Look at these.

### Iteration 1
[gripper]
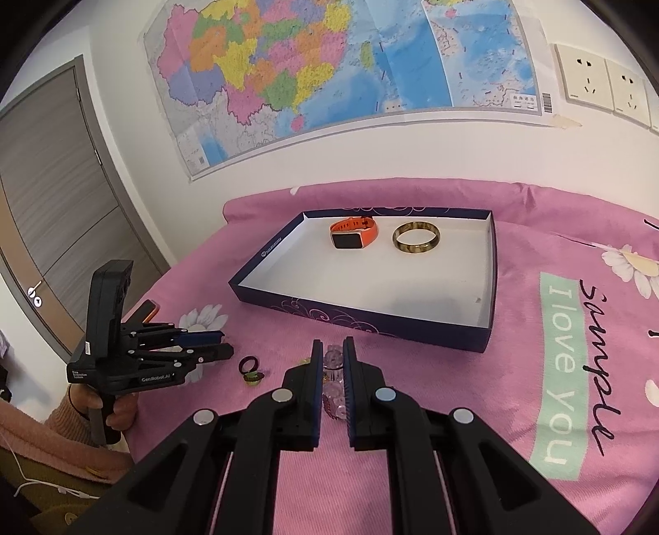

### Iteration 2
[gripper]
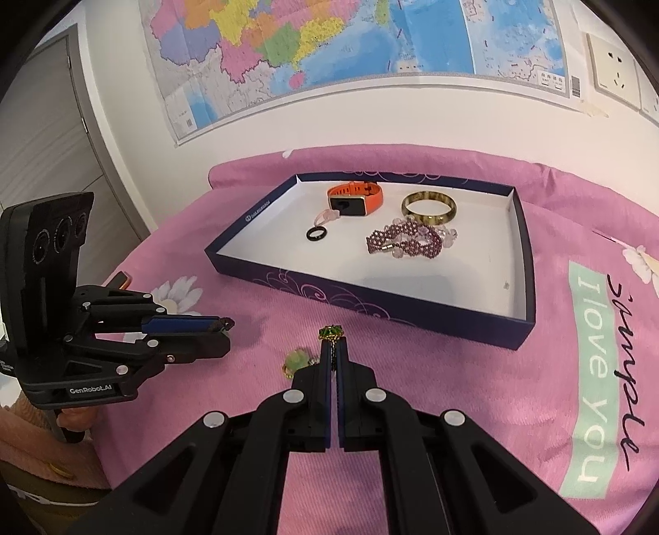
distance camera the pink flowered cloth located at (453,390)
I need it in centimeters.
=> 12.7
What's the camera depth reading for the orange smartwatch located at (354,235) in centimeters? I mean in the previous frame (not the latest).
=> 32.0
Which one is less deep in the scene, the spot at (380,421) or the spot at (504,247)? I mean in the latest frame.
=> spot at (380,421)
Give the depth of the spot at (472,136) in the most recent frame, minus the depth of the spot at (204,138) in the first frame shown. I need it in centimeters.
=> -28.4
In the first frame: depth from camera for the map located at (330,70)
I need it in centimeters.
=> 30.1
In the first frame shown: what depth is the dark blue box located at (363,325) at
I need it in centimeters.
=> 22.3
